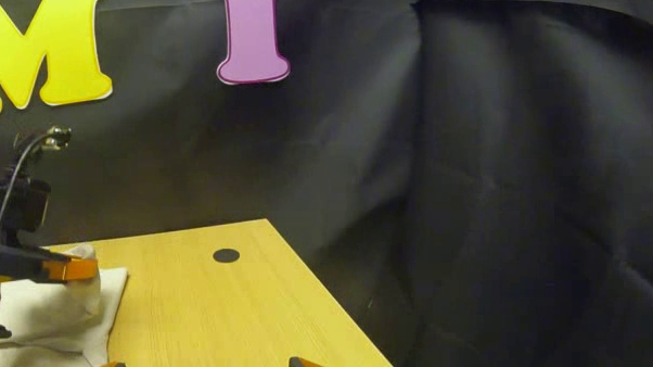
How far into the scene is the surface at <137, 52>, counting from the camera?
Somewhere near 56.9 centimeters.
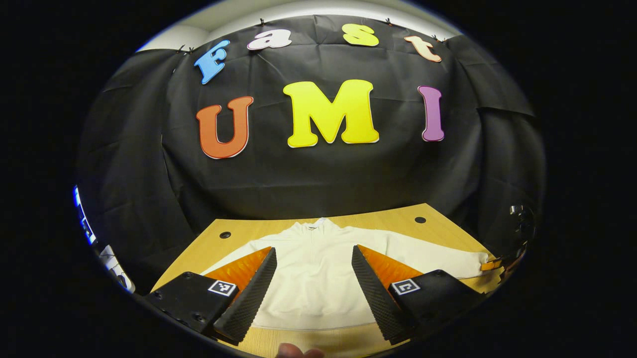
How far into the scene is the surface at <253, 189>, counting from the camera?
Somewhere near 62.2 centimeters.
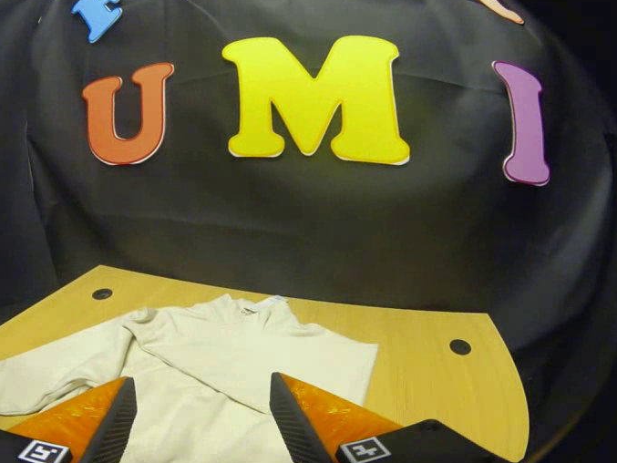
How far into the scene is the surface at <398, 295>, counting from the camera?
Somewhere near 66.4 centimeters.
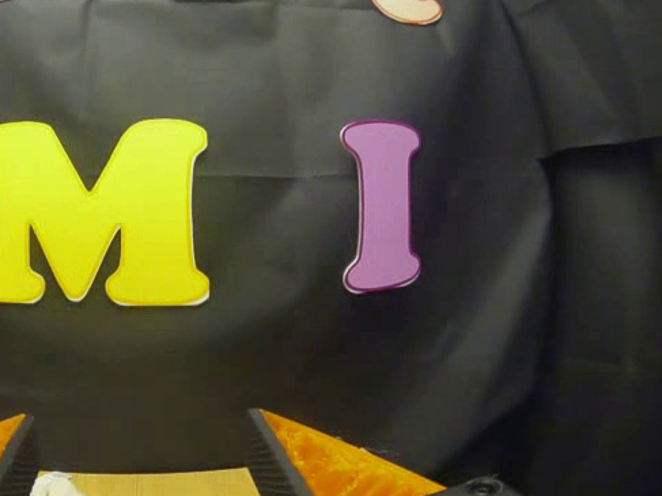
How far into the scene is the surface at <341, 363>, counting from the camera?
Somewhere near 71.7 centimeters.
